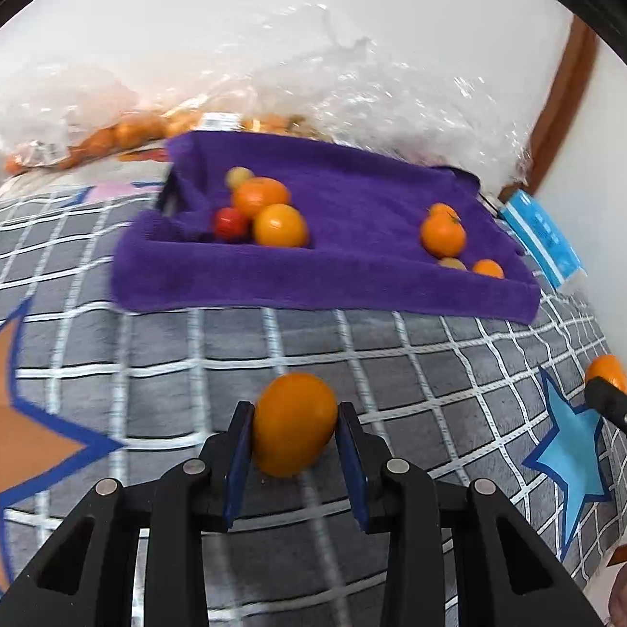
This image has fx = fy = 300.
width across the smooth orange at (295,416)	3.0 cm.
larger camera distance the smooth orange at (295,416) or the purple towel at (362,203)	The purple towel.
